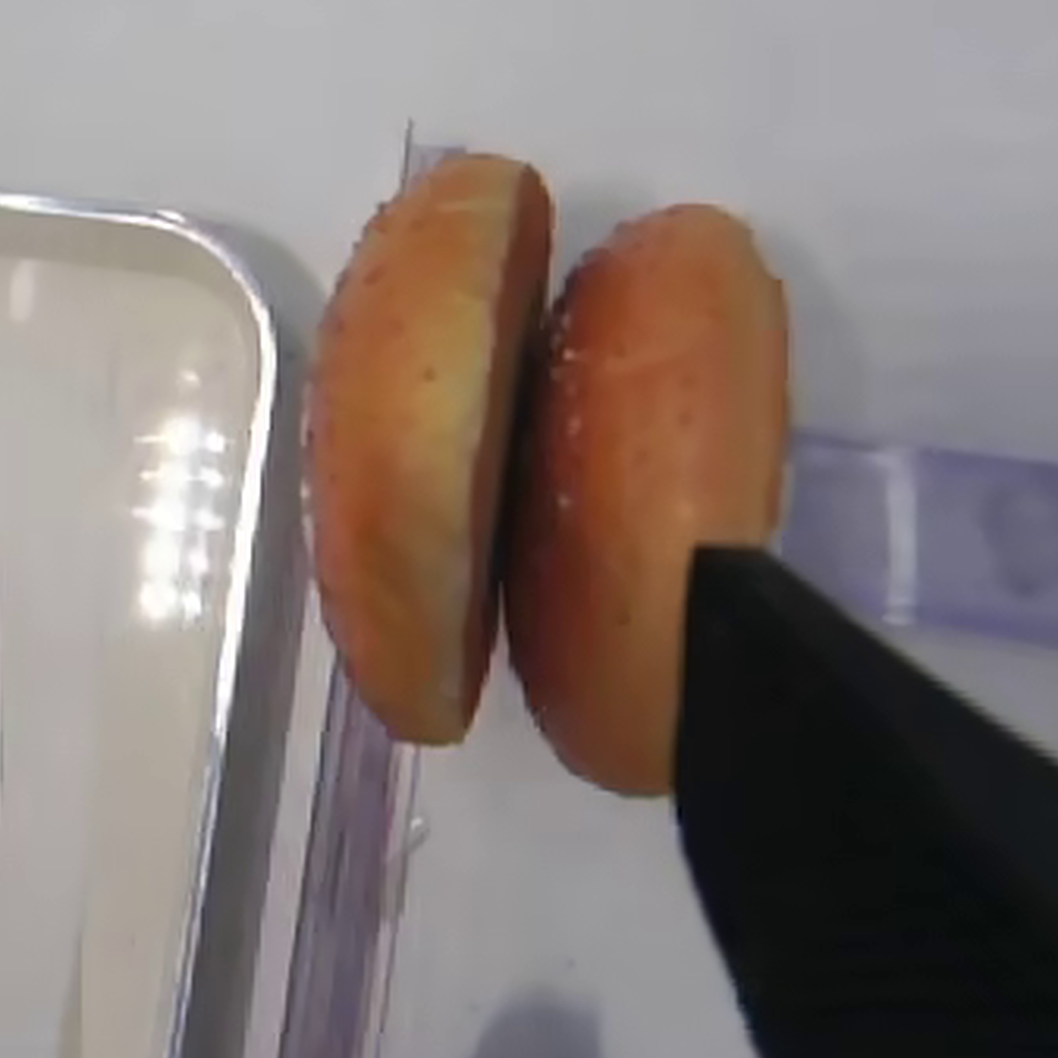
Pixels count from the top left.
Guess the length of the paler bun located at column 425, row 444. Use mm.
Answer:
approximately 83 millimetres
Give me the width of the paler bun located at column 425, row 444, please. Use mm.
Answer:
approximately 28 millimetres
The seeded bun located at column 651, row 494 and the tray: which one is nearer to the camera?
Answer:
the seeded bun
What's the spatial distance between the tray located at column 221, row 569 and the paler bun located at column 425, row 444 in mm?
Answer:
approximately 122 millimetres
